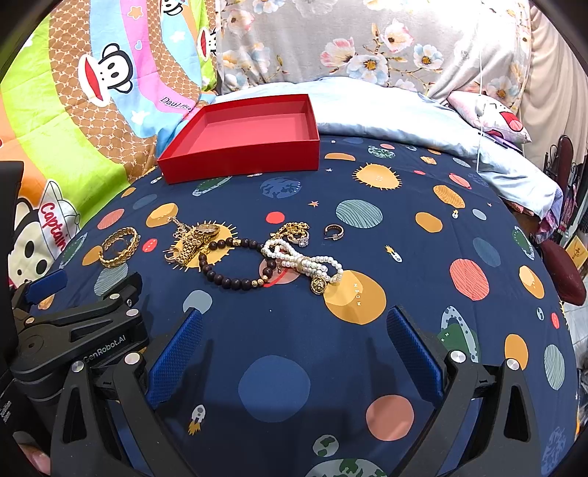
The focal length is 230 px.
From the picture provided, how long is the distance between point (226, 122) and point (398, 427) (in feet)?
1.87

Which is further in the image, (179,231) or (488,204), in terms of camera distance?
(488,204)

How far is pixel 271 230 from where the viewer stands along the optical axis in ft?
0.72

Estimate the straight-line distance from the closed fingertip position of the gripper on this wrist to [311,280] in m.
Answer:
0.05

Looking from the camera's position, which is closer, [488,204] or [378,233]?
[378,233]

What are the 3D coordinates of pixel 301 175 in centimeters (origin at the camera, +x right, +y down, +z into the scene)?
(0.8, -9.7, 29.7)

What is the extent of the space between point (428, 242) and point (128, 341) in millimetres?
250

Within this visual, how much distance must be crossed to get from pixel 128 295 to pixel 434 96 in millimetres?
1398

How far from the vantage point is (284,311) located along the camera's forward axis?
0.15 m

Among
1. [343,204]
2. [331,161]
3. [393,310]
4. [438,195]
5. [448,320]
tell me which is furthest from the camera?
[331,161]

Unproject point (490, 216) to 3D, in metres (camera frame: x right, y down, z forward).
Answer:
(0.277, -0.044, 0.233)

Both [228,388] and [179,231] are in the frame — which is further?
[179,231]

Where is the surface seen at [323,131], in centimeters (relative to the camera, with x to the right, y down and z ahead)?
(5.8, -24.4, 43.3)

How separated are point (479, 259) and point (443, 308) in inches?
3.45

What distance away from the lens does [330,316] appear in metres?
0.15

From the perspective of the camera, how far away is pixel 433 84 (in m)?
0.80

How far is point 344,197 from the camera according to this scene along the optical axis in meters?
0.25

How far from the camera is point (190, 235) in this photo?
21.3 centimetres

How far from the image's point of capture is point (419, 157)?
14.57 inches

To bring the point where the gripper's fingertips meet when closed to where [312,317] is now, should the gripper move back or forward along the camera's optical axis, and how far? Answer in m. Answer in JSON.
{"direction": "forward", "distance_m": 0.021}

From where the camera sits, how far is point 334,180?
28.5cm

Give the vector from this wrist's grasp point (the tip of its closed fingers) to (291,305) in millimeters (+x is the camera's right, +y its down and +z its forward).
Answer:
(-4, 5, 29)

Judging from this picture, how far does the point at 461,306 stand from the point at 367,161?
264 millimetres

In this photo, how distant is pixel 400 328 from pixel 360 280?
0.255 ft

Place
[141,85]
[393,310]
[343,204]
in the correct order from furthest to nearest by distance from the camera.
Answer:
[141,85], [343,204], [393,310]

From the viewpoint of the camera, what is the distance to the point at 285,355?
0.13m

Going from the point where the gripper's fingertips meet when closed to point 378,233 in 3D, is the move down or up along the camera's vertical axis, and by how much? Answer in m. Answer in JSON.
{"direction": "up", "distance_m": 0.049}
